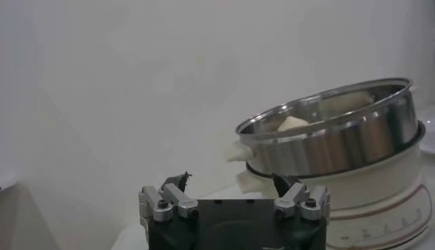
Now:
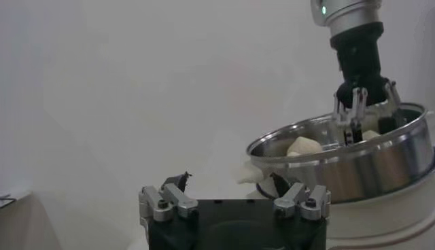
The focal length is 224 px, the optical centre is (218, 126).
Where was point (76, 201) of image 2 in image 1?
[66, 189]
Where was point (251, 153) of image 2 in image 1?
[241, 132]
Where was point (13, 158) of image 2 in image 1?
out of view
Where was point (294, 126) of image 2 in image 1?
[284, 107]
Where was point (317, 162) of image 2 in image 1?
[305, 135]
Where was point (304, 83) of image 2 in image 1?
[294, 66]
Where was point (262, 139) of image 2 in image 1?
[252, 120]
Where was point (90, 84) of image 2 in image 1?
[75, 69]
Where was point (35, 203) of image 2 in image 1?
[23, 193]
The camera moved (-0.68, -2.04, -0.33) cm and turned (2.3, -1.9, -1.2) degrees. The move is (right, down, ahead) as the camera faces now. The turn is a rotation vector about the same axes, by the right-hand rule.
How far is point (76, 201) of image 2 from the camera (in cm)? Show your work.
Match in image 1: (66, 189)
Lens distortion: small
Corrected for the turn = (66, 189) rotated by (-2.3, 1.9, 1.2) degrees = (74, 194)
Disparity in y = 194 - 201 = -7 px, too small to triangulate
Estimated depth: about 67.9 cm
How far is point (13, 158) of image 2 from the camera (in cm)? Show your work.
Match in image 1: out of view, so can't triangulate
Estimated depth: about 64.8 cm
